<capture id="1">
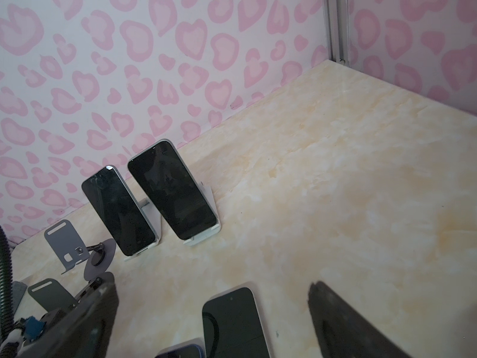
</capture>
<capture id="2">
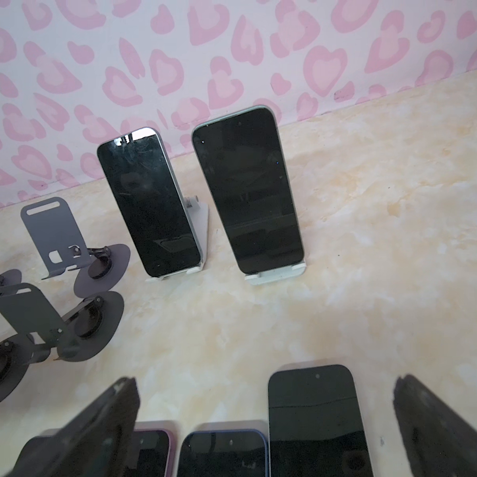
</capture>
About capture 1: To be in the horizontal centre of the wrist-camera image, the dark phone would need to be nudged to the right.
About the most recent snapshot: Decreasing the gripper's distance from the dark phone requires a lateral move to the right.
